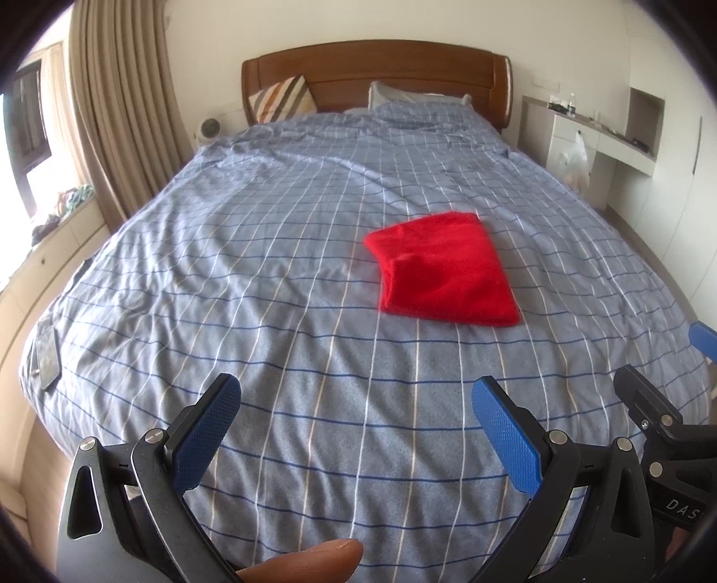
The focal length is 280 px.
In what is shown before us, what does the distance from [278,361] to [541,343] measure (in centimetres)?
32.1

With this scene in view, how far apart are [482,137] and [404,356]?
3.866ft

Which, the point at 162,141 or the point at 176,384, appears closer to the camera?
the point at 176,384

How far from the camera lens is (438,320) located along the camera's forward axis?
331 mm

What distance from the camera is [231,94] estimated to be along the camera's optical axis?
1.498 metres

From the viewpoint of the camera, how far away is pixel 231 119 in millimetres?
1649

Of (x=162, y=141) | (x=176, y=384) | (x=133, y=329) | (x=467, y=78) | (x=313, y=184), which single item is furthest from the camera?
(x=162, y=141)

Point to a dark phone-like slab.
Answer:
[47, 357]

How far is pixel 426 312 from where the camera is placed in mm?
316

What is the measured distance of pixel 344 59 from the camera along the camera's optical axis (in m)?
1.257

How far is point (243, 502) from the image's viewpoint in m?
0.200

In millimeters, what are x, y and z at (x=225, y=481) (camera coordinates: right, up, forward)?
(-129, -182, 209)

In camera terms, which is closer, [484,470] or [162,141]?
[484,470]

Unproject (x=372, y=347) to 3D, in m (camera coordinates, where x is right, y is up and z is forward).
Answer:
(0.019, -0.056, 0.310)

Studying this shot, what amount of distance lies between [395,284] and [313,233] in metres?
0.238

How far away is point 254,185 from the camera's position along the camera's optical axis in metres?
0.702

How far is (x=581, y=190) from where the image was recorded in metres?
1.279

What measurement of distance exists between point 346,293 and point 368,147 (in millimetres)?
798
